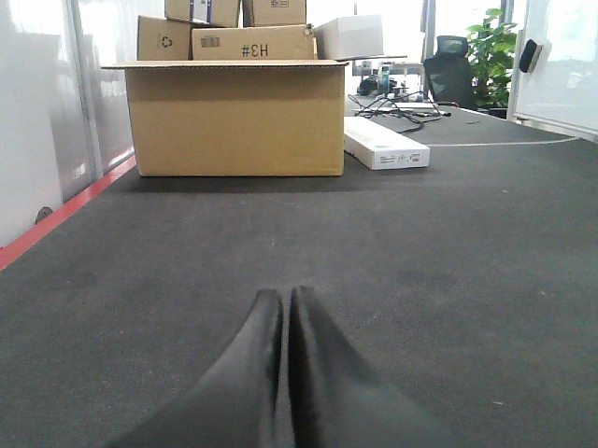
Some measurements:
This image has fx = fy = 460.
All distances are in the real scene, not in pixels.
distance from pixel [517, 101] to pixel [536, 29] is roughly 262 mm
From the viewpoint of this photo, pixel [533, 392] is 365 mm away.
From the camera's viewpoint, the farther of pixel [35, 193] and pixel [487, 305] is pixel [35, 193].
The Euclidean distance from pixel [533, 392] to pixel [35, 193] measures 796 mm.
